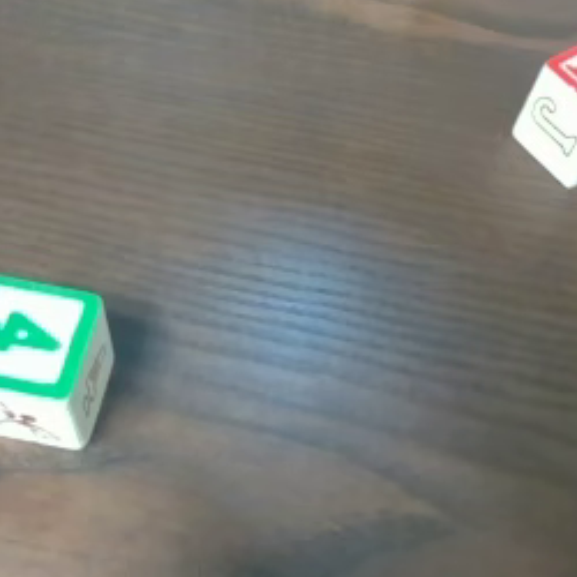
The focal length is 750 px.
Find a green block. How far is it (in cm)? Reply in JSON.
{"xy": [28, 363], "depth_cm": 17.0}
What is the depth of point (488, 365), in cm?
21.2
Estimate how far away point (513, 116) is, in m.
0.260
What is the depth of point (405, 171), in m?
0.244
